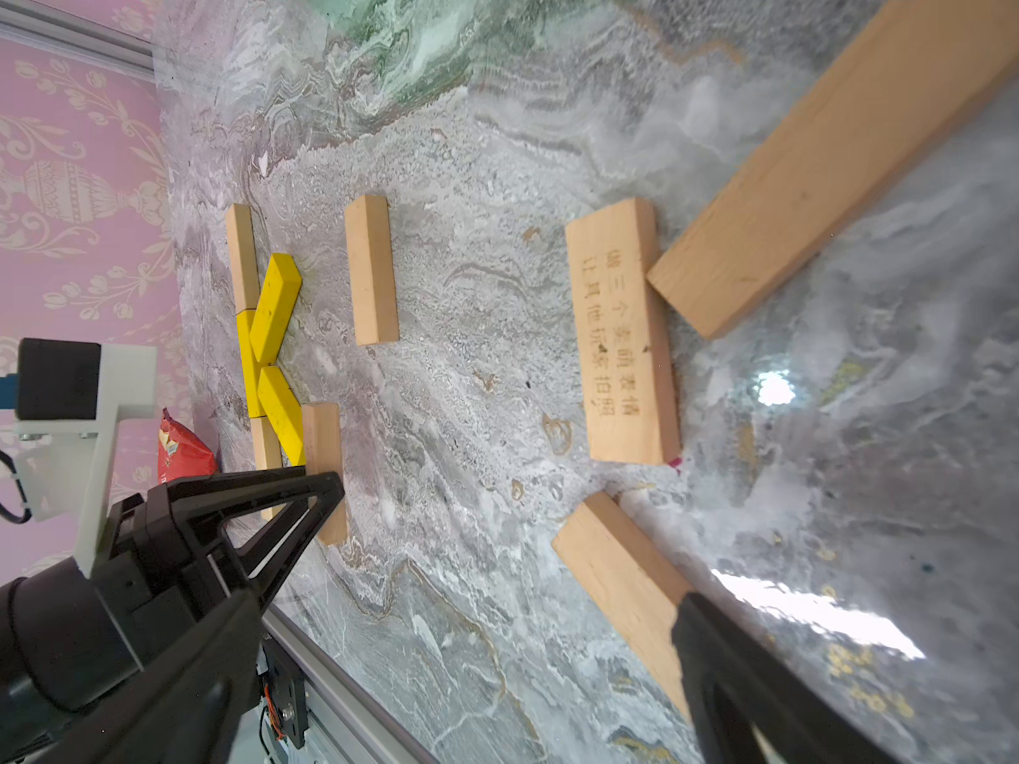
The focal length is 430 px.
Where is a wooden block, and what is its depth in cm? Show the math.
Pixel: (934, 54)
Edge pixels: (805, 97), (888, 186)
Apparent size = sqrt((888 - 805)^2 + (186 - 97)^2) = 122 px
Actual size: about 2.5 cm
Depth = focal length * actual size / apparent size = 430 * 2.5 / 122 = 8.8 cm
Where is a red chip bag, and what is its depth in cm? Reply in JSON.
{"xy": [187, 459], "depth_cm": 53.0}
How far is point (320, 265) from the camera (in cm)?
30.4
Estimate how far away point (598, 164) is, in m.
0.148
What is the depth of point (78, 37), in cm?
59.8
